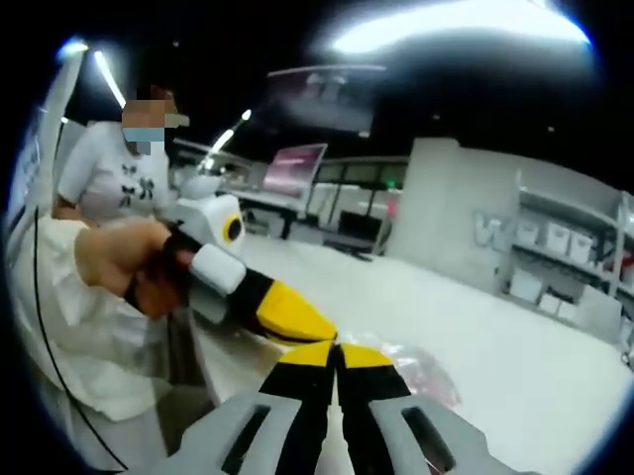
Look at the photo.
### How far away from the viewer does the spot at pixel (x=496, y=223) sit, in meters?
It's roughly 2.07m from the lens.

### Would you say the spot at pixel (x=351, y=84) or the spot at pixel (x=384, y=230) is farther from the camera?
The spot at pixel (x=384, y=230).

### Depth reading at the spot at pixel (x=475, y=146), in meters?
That's 2.28m.

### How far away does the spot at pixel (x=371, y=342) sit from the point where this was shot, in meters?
It's 0.21m away.

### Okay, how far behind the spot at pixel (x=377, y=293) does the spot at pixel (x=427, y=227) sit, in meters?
Estimated 2.22m.

